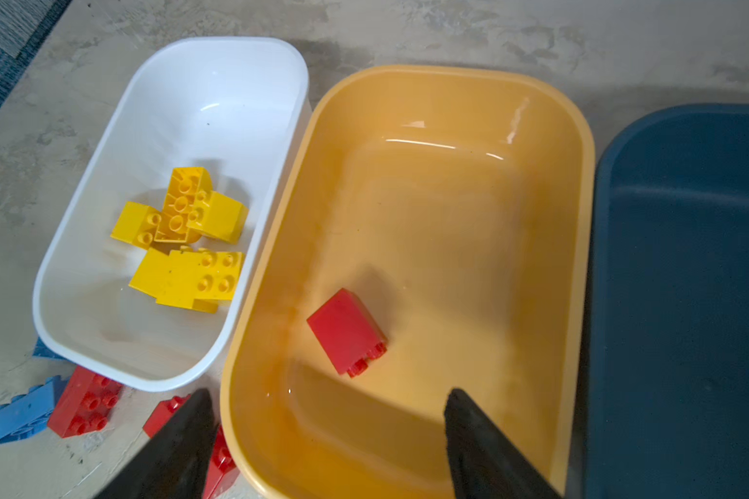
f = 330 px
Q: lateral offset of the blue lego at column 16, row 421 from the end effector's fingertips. Probably 0.233 m to the left.
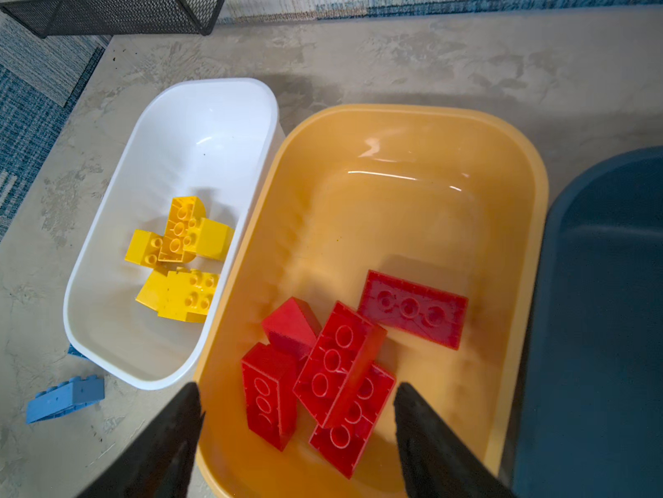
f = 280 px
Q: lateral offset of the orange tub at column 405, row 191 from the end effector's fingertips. Probably 0.088 m to the right.
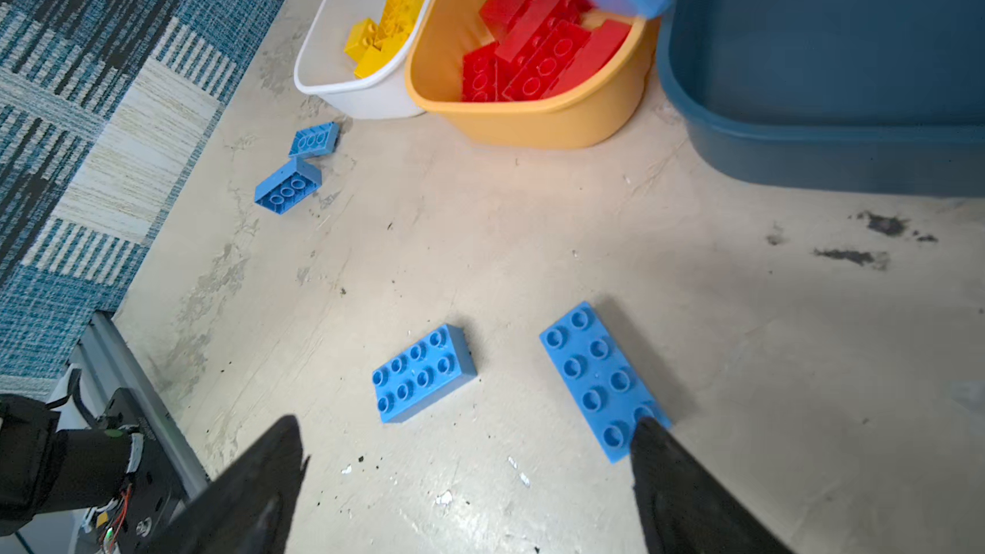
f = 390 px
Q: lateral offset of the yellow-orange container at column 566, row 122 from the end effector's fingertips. Probably 0.056 m to the right.
